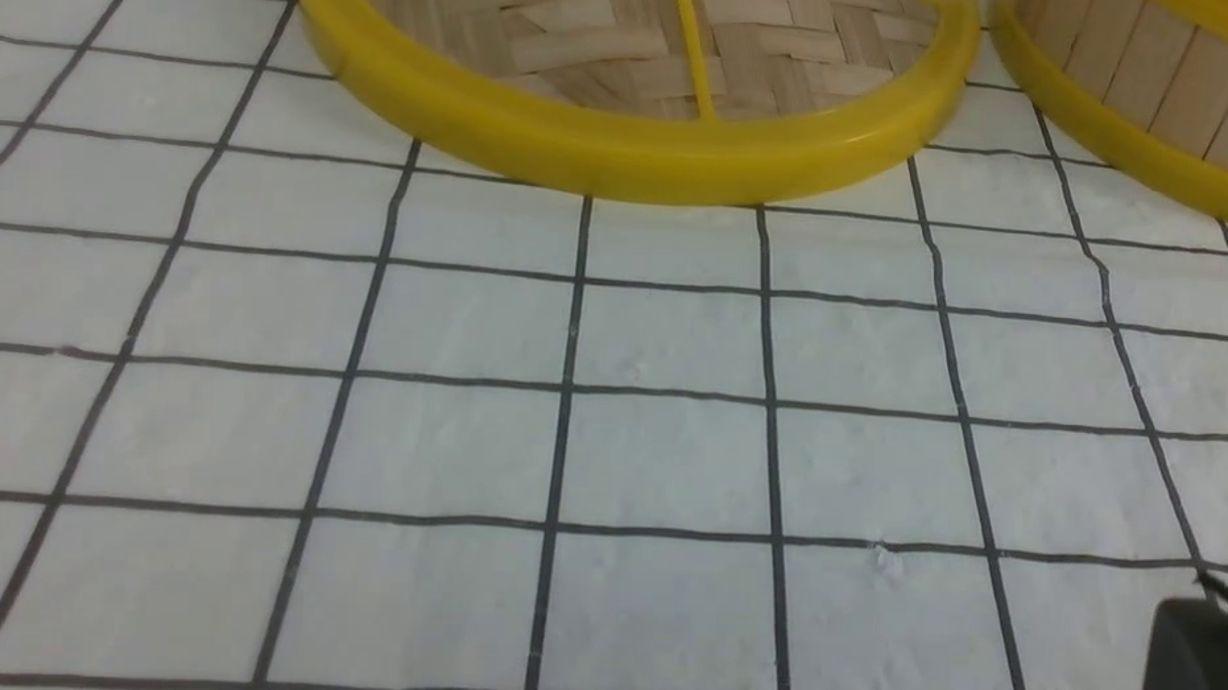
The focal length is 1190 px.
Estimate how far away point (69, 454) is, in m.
0.244
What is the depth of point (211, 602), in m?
0.226
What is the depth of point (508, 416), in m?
0.269
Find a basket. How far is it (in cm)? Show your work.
Location: (649, 49)
Endpoints: (315, 50), (975, 50)
Apparent size = 975 - 315 = 660 px
True size ≈ 20.5 cm
Distance from the camera = focal length · true size / apparent size = 1190 · 20.5 / 660 = 37.0 cm
